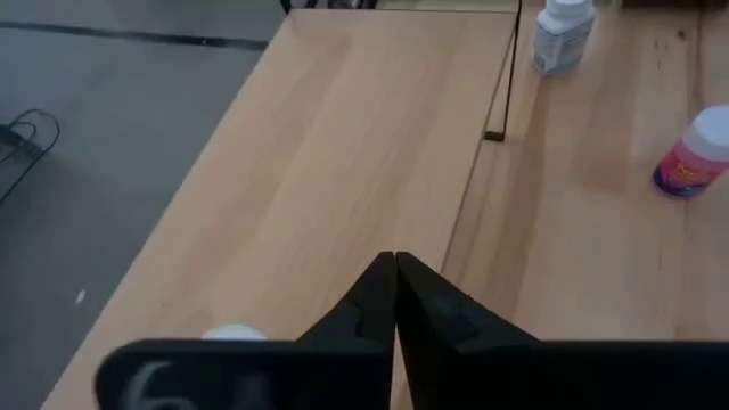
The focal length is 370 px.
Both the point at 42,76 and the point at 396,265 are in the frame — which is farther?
the point at 42,76

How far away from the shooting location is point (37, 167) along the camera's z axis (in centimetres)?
187.7

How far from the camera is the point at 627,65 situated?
0.39 meters

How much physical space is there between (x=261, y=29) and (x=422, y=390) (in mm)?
2195

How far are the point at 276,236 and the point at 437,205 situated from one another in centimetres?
9.9

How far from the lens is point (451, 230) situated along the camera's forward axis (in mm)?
201

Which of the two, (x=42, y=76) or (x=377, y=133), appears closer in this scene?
(x=377, y=133)

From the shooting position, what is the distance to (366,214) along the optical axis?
21.8 cm

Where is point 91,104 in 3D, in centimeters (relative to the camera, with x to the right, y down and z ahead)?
(-152.4, -57.9, 202.0)

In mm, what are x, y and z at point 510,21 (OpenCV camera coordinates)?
(102, -133, 259)

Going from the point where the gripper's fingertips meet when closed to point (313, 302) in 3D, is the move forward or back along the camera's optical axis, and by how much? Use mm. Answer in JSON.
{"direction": "forward", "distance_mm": 92}

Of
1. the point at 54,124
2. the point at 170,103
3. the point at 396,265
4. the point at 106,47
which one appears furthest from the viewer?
the point at 106,47

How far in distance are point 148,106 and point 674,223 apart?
85.38 inches

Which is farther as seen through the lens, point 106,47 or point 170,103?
point 106,47

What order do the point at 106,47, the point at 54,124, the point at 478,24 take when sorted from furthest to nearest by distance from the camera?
the point at 106,47 → the point at 54,124 → the point at 478,24

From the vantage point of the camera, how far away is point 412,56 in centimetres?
26.7

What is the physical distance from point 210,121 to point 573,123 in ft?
5.47

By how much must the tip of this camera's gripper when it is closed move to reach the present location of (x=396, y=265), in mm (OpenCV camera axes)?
(-3, -5, -16)

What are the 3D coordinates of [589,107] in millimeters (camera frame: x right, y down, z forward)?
(231, -105, 379)

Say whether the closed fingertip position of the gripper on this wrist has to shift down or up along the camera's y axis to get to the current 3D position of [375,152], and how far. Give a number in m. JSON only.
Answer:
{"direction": "up", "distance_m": 0.055}

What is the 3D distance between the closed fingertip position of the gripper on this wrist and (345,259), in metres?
0.10

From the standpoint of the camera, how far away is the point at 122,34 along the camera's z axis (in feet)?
7.52

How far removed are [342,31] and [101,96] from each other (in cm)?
231.3

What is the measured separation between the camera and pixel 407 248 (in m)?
0.20

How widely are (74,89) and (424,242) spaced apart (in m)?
2.70

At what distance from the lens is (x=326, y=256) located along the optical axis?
0.696ft

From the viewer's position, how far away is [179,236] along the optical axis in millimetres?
246
